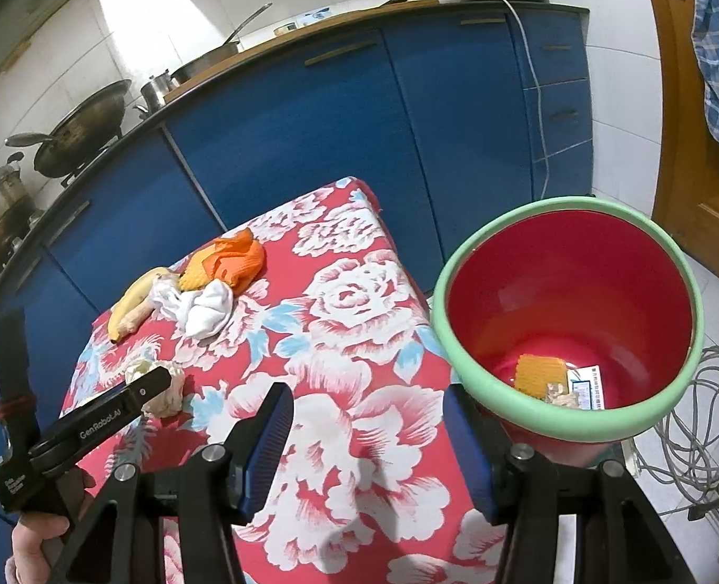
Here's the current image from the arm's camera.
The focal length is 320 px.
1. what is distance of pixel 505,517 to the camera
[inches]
roughly 2 in
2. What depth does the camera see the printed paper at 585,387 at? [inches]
roughly 14 in
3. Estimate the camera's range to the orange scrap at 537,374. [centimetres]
roughly 39 cm
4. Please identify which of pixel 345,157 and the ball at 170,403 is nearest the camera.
the ball at 170,403
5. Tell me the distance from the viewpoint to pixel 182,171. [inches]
roughly 21 in
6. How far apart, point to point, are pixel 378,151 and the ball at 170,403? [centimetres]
roughly 63 cm
